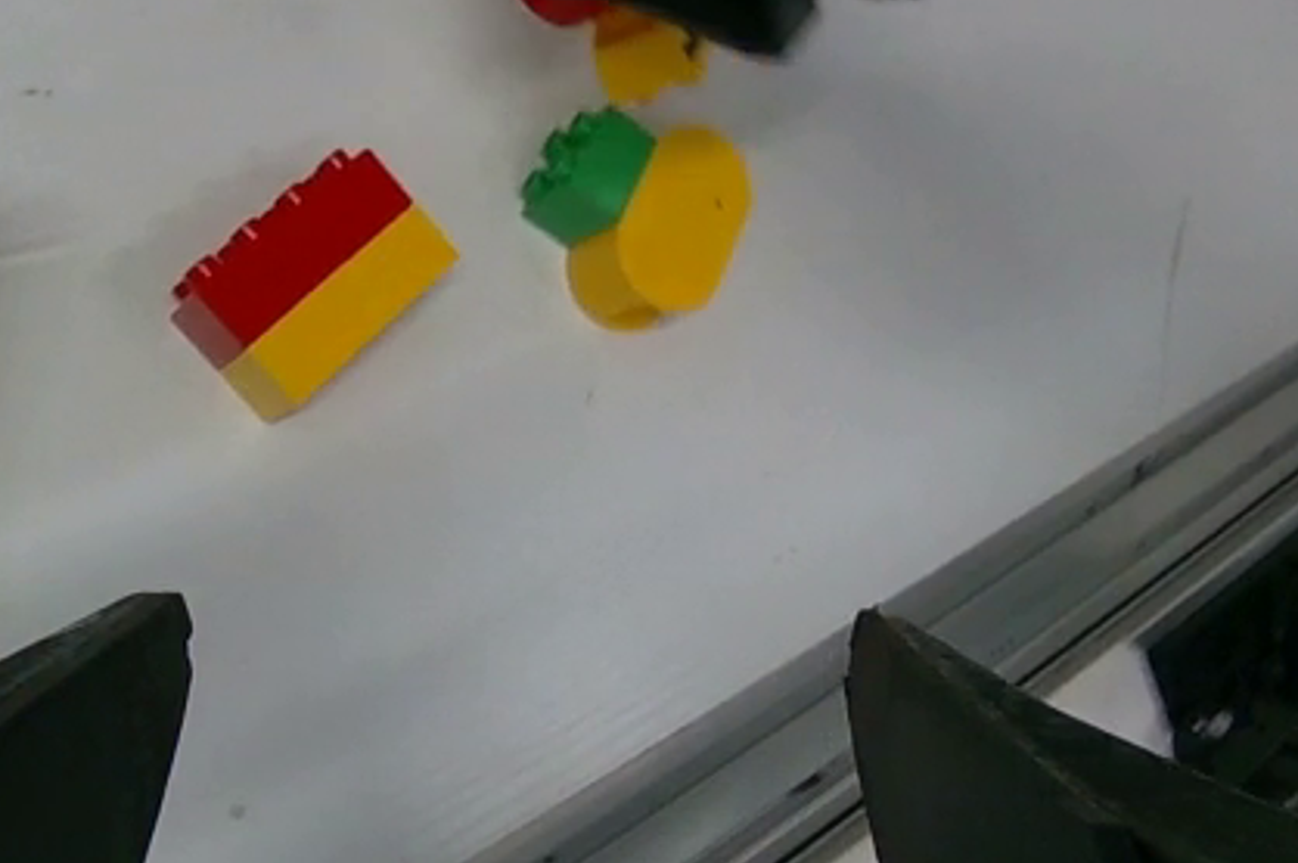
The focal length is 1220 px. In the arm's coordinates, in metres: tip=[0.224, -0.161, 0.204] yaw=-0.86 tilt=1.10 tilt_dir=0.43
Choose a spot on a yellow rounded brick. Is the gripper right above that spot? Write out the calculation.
Yellow rounded brick: at (662, 228)
Where the gripper would land: (173, 652)
Gap right in the image ~ 0.129 m
Gap up in the image ~ 0.129 m
Image right, in the arm's axes = (cos(yaw), sin(yaw)) = (cos(-0.86), sin(-0.86)) = (0.652, -0.758)
Image up, in the arm's axes = (-sin(yaw), cos(yaw)) = (0.758, 0.652)
Move = gap right * image right + gap up * image up = 0.129 * (0.652, -0.758) + 0.129 * (0.758, 0.652) = (0.182, -0.014) m
Goal = tip + move = (0.224, -0.161) + (0.182, -0.014) = (0.406, -0.175) m
Length of the move = sqrt(0.182**2 + (-0.014)**2) = 0.183 m
Lined up (within 0.02 m)? 0.183 >= 0.02, so no
